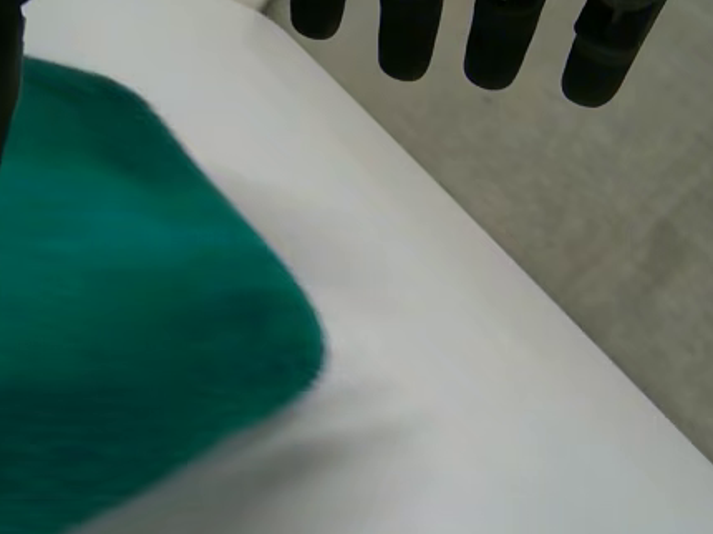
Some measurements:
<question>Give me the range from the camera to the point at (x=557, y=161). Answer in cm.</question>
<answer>about 68.3 cm</answer>
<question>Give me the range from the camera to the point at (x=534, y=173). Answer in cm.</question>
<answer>about 69.6 cm</answer>
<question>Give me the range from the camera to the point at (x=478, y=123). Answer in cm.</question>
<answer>about 73.5 cm</answer>
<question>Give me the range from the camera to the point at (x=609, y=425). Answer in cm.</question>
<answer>about 50.3 cm</answer>
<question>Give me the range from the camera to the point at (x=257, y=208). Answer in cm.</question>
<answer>about 41.1 cm</answer>
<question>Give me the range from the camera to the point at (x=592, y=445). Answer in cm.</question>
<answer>about 44.9 cm</answer>
